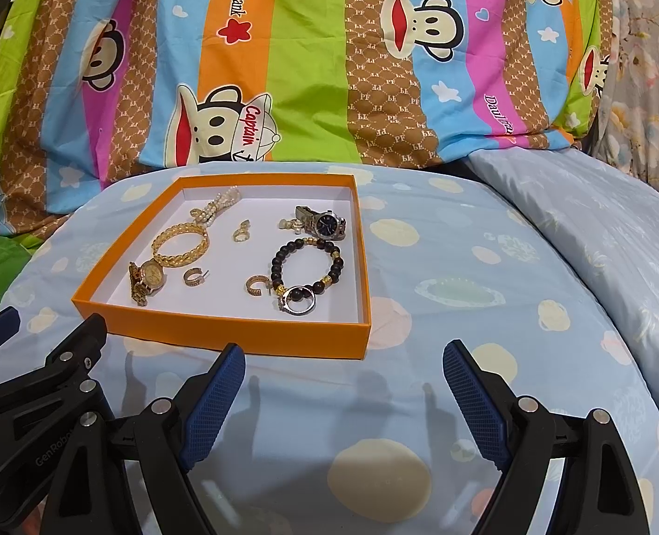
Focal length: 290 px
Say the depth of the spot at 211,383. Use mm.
81 millimeters
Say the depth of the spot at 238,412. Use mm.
133 millimeters
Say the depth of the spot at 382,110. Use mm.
463 millimeters
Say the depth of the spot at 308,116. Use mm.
469 millimeters
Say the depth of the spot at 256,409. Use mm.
135 millimeters
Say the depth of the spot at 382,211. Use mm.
301 millimeters
